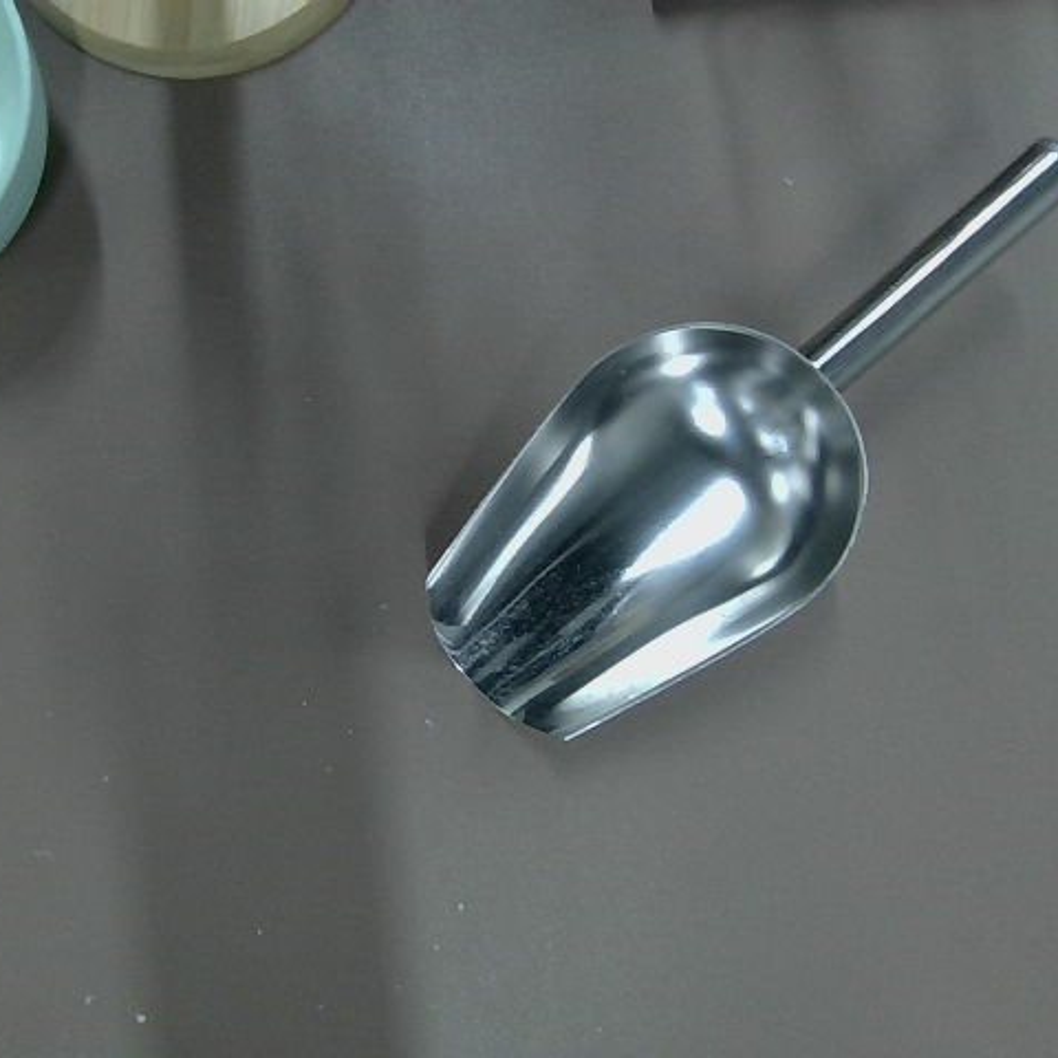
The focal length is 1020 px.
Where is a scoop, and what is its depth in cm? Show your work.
Position in the image: (682, 501)
Edge pixels: (715, 325), (847, 549)
Size in the image = sqrt((847 - 715)^2 + (549 - 325)^2) = 260 px
True size ≈ 7.9 cm
Distance = focal length * true size / size in the image = 1020 * 7.9 / 260 = 31.0 cm
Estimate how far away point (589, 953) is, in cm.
34.5
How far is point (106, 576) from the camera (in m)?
0.36
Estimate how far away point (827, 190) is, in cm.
35.3
